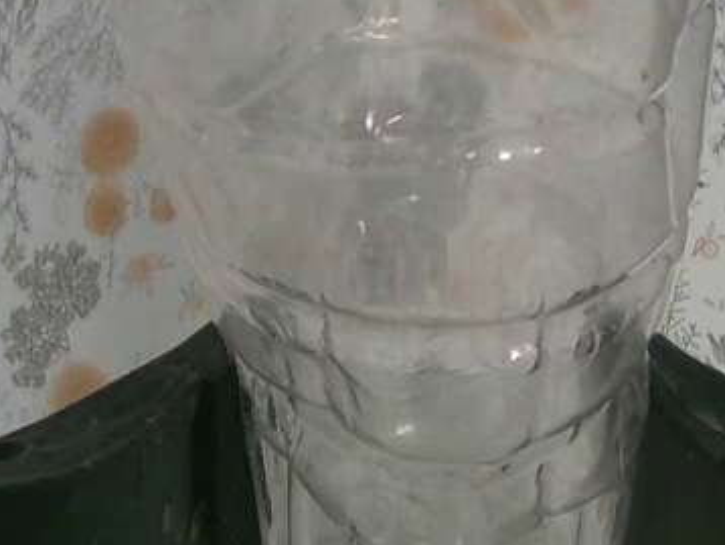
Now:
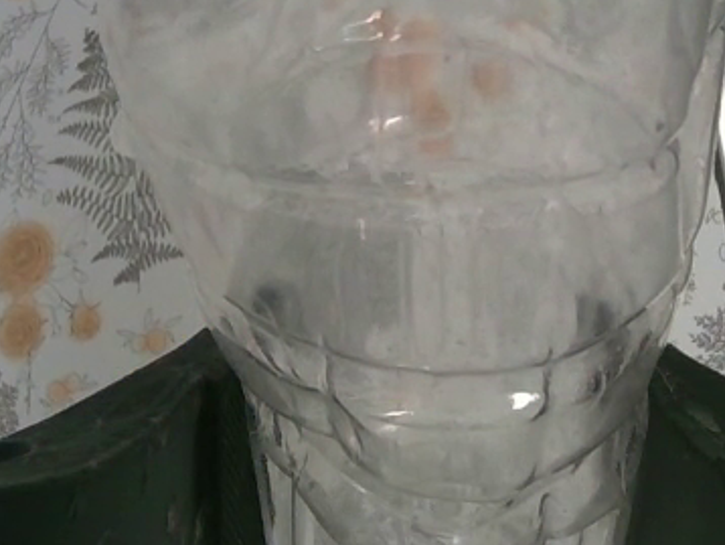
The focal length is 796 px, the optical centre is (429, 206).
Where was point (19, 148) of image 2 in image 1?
[110, 38]
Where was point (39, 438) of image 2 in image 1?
on the gripper
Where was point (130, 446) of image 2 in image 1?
on the gripper
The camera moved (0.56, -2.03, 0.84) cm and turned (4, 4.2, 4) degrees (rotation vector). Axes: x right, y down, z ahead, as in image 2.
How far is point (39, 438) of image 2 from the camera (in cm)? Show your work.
Same point in image 1: it moves with the camera, so can't triangulate
Depth by eye ~ 8.2 cm
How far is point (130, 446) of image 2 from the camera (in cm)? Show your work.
Same point in image 1: it moves with the camera, so can't triangulate
Depth by eye ~ 7.7 cm
